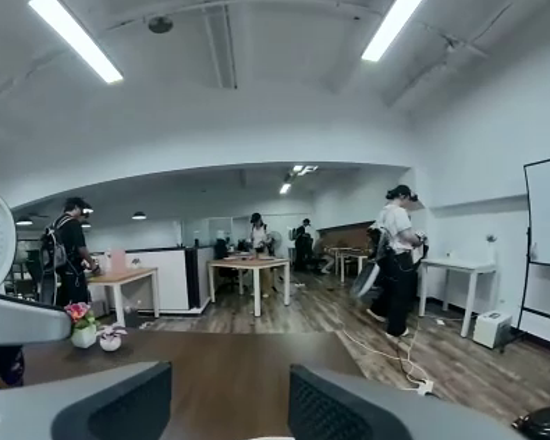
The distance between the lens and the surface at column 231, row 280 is 4.28 m.
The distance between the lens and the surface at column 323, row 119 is 3.08 m.
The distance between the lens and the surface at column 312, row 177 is 5.89 m.
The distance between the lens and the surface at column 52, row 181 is 2.48 m.
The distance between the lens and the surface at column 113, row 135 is 2.69 m.
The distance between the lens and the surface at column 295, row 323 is 2.39 m.
